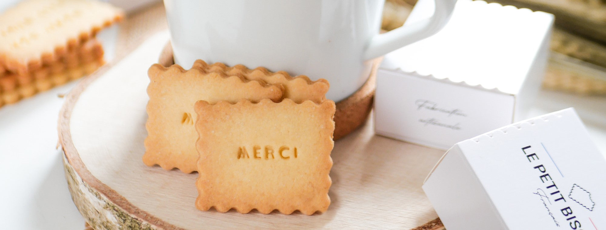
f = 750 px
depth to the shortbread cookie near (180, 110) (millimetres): 343
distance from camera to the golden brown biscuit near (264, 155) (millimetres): 330
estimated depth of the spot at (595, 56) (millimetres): 453
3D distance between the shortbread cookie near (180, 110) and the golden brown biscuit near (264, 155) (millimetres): 46
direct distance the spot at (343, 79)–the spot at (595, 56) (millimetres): 188
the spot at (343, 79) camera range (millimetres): 353
